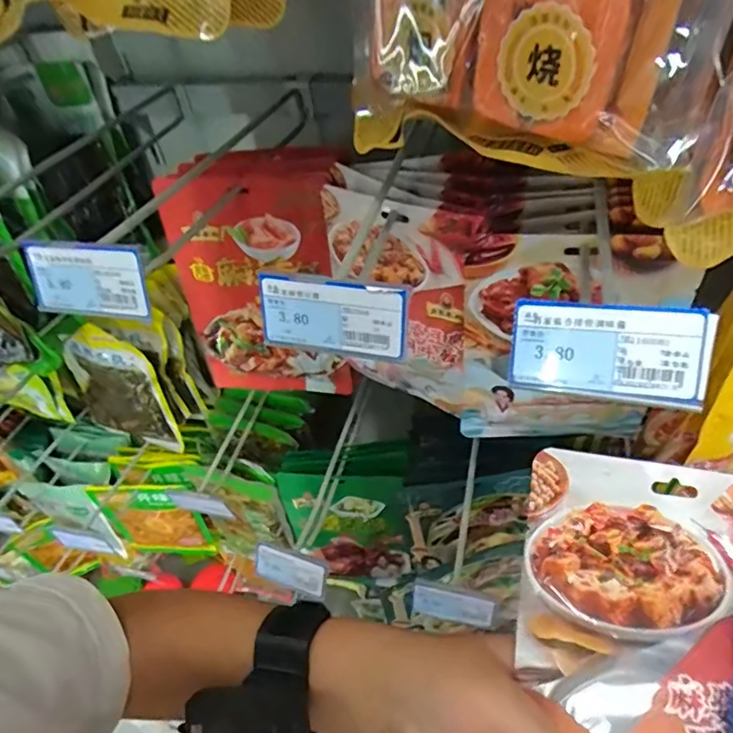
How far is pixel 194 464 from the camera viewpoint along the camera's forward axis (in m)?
0.830

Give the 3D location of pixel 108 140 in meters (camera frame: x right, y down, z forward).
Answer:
(-0.289, -0.253, 0.593)

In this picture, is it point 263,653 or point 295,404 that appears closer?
point 263,653

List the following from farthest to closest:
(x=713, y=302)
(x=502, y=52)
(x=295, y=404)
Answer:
(x=295, y=404), (x=713, y=302), (x=502, y=52)

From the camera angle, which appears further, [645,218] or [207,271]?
[207,271]

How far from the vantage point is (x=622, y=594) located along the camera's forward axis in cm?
25.5

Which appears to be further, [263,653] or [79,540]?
[79,540]

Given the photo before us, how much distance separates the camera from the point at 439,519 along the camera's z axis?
684 millimetres

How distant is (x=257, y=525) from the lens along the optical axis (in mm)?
754

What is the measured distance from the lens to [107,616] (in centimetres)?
31.3

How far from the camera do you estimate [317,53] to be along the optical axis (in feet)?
2.451

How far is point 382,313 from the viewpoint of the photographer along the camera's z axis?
26.6 centimetres

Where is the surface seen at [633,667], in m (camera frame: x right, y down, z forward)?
(0.124, 0.140, 0.246)

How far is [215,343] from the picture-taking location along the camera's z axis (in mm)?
587

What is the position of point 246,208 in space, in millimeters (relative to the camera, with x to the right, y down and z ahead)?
(-107, -140, 468)

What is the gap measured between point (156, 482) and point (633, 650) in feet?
2.437

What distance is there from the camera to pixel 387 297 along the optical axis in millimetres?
258

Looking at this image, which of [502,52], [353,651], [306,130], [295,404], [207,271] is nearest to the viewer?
[502,52]

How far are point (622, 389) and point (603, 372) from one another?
11 millimetres

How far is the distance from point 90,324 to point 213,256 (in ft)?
0.902

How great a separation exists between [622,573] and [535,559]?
4.3cm

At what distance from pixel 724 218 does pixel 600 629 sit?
194 millimetres

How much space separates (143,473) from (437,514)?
1.531 feet
